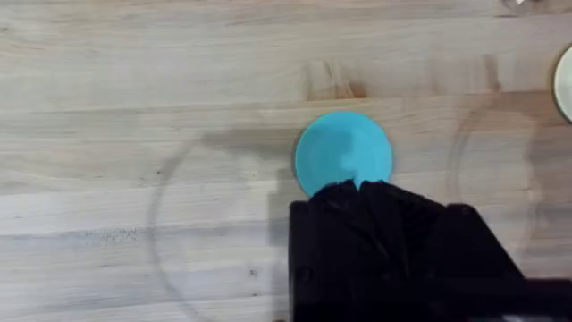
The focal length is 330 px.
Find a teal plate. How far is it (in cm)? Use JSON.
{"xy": [344, 152], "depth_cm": 38.5}
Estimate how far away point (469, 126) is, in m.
0.395
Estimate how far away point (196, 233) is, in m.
0.382
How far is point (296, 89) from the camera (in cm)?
38.5
